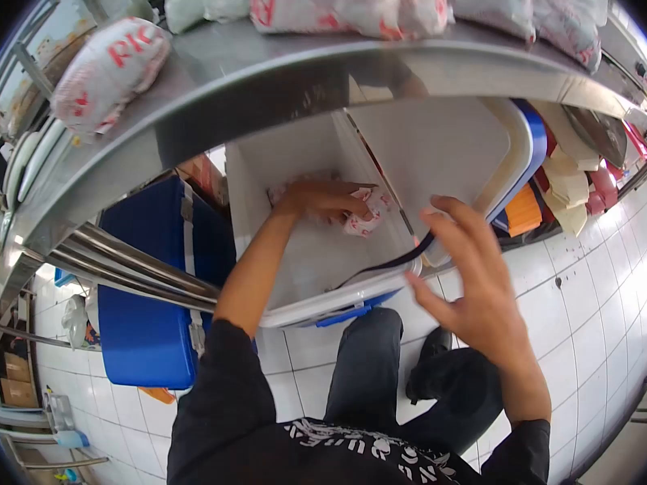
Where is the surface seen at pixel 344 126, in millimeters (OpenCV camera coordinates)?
(51, -286, 562)

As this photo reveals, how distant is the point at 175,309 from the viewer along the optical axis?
1.371 feet

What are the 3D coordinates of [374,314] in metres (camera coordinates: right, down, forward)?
(0.122, 0.172, 0.563)

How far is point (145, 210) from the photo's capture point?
432 mm

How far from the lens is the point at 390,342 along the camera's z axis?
536mm

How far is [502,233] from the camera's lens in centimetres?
68.8

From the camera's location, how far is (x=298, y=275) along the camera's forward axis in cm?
69.3

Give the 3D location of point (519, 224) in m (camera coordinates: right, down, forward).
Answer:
(0.662, -0.064, 0.643)

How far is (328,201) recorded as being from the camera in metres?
0.366

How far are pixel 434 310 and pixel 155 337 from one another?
50.3cm

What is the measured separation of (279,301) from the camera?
26.01 inches

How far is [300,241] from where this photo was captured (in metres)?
0.727

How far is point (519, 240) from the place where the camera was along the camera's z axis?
0.729 metres
